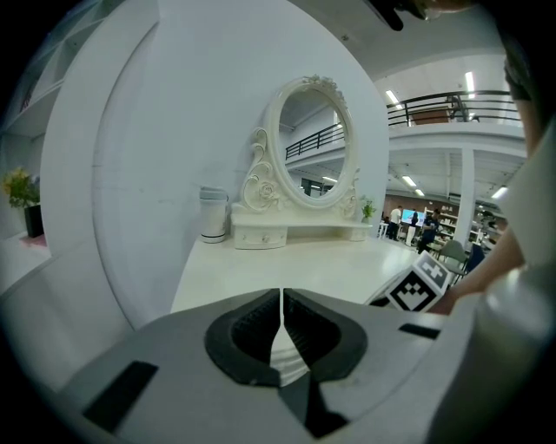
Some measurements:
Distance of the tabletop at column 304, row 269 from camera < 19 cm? Nope.
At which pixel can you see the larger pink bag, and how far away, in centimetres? Larger pink bag not found.
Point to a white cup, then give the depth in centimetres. column 213, row 212, 38.5 cm
